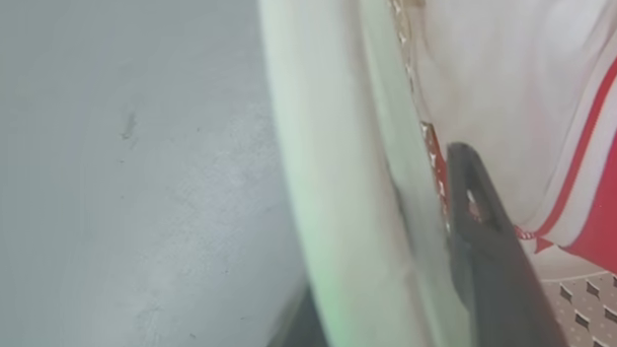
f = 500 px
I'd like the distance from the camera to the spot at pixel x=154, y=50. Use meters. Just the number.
0.386
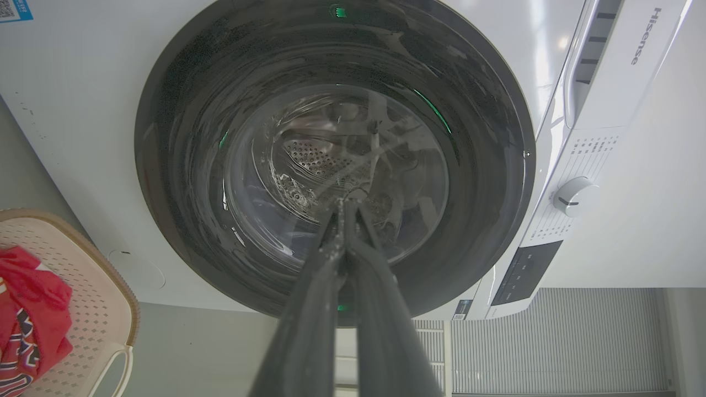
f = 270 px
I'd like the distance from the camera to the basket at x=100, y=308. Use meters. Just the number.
0.422
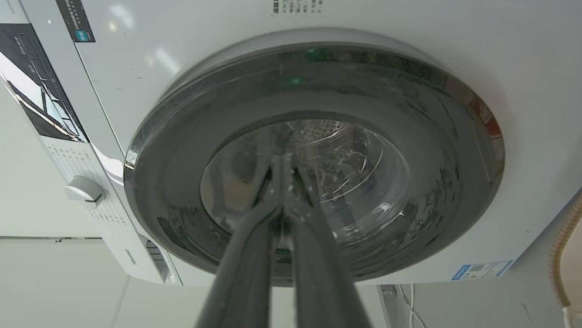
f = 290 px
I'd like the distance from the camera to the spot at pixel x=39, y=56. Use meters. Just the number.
0.295
